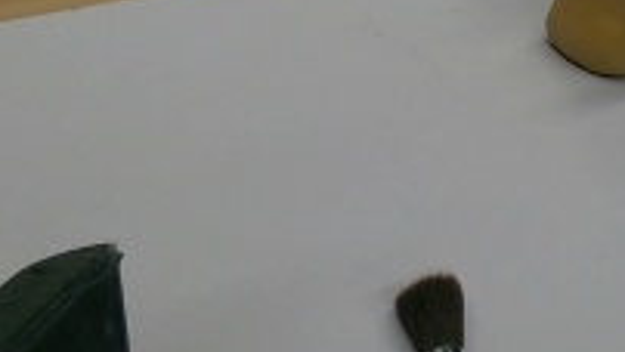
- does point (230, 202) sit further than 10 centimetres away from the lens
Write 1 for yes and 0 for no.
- 1
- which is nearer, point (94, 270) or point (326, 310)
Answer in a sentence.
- Point (94, 270) is closest.
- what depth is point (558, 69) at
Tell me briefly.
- Looks like 37.8 centimetres.
